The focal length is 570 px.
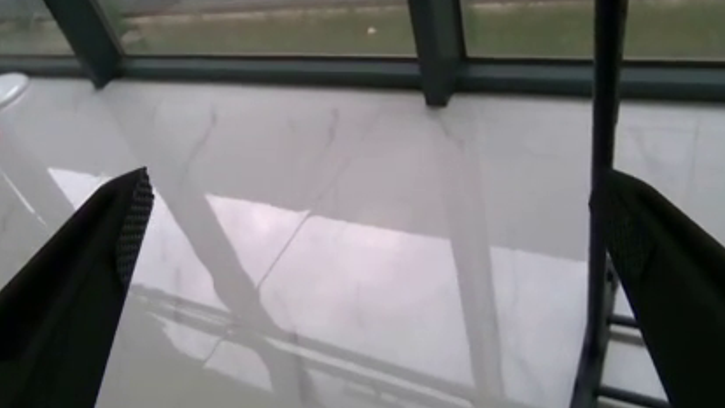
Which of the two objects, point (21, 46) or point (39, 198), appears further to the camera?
point (21, 46)

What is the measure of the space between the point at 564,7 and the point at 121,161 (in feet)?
3.631

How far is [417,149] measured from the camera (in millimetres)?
1158

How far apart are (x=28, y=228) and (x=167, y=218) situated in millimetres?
395

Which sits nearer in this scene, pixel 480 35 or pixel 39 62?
pixel 480 35

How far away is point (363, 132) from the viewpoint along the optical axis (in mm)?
1246

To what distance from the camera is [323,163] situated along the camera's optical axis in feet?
3.958

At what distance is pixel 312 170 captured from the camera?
1198 mm

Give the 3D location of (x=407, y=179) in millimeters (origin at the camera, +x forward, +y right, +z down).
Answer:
(1108, 82, -47)

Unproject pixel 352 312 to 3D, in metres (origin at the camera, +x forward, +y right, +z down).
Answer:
(0.922, -0.018, 0.174)

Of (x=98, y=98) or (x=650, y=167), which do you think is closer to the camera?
(x=650, y=167)

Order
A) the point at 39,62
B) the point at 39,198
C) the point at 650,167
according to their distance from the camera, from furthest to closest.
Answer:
the point at 39,62, the point at 39,198, the point at 650,167

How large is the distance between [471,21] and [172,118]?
79.4cm

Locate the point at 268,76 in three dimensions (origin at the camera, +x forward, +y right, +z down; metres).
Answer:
(1.547, -0.258, -0.348)

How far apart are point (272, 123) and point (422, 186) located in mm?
452

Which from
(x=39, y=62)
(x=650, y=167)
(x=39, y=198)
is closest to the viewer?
(x=650, y=167)

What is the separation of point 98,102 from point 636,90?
143.1 cm

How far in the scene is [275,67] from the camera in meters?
1.542

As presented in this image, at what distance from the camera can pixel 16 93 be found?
1.950m

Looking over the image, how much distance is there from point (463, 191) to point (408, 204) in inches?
3.91

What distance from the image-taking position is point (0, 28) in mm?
2188

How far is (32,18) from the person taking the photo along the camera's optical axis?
202.4 cm

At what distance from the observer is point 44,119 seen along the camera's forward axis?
174.8 centimetres
